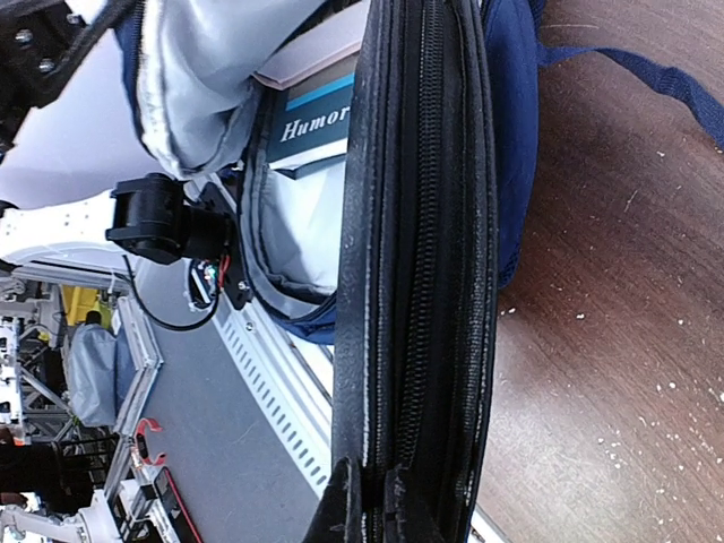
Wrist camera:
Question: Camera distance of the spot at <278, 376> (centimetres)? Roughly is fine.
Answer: Approximately 38 centimetres

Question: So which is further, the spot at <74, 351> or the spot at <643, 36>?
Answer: The spot at <74, 351>

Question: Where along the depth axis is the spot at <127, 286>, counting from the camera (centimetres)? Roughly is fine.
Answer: Approximately 61 centimetres

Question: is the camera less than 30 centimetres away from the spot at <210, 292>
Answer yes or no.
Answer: No

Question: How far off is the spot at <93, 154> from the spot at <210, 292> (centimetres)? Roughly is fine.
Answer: Approximately 28 centimetres

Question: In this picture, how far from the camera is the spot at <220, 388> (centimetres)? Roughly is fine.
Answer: Approximately 44 centimetres

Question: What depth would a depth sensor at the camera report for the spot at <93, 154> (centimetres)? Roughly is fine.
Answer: Approximately 45 centimetres

